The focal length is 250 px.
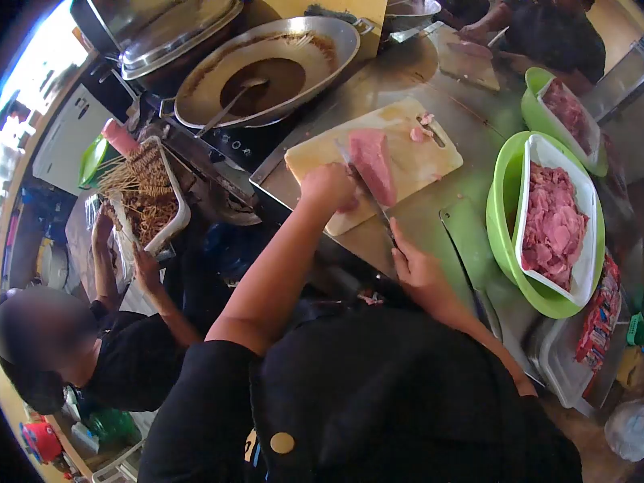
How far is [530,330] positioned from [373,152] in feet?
1.611

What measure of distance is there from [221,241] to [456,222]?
2.788 feet

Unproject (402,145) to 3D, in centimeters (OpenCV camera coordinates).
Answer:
(15.7, -19.4, 44.9)

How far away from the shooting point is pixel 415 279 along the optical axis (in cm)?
34.0

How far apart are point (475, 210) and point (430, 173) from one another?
4.81 inches

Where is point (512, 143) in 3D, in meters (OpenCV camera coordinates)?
(0.340, -0.186, 0.326)

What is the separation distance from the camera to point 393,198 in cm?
41.5

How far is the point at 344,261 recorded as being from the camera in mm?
523

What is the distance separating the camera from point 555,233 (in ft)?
0.889

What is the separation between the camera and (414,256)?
13.83 inches

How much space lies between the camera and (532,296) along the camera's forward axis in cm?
27.3

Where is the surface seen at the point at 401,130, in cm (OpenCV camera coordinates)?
(16.0, -23.1, 45.7)

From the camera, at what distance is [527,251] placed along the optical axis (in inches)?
11.78

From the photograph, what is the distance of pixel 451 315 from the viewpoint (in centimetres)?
30.2

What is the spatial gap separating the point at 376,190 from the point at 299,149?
17.0 centimetres

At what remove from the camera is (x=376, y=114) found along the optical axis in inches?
18.30
